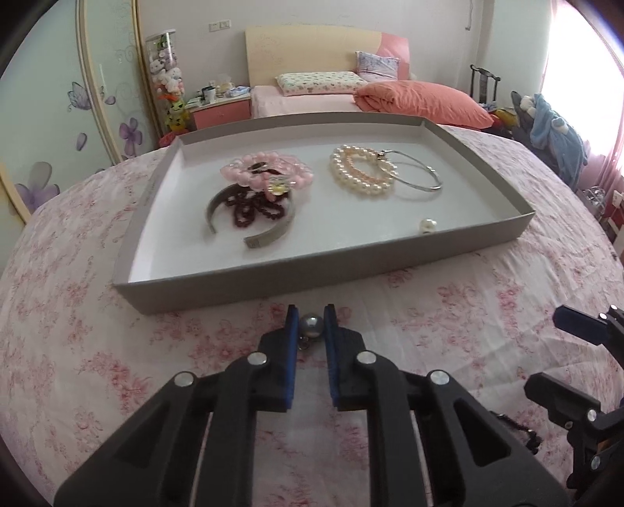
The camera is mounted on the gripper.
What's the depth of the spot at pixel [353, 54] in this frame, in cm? 153.5 centimeters
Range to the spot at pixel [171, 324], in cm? 12.4 centimeters
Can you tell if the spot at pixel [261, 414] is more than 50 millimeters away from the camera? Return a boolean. True
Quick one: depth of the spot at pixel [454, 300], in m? 0.135 meters
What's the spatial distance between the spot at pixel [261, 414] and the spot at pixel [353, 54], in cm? 236.4 centimeters
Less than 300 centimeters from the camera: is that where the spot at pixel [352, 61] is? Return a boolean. True
